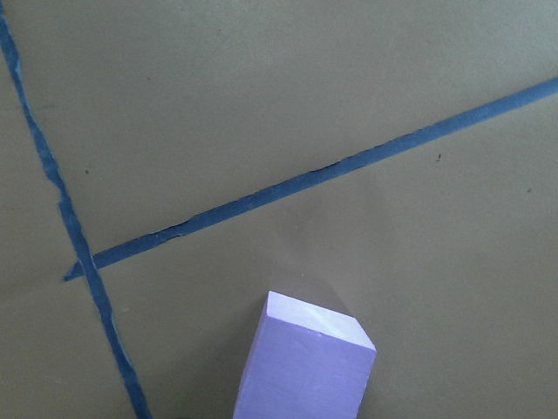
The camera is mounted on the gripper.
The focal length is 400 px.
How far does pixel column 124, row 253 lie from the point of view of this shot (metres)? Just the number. 0.265
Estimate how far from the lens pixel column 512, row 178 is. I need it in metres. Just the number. 0.269
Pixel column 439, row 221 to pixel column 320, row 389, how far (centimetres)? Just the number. 13.5
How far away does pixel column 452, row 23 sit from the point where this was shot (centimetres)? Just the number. 26.9
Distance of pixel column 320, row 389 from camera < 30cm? Yes.
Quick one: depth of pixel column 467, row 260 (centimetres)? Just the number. 26.8
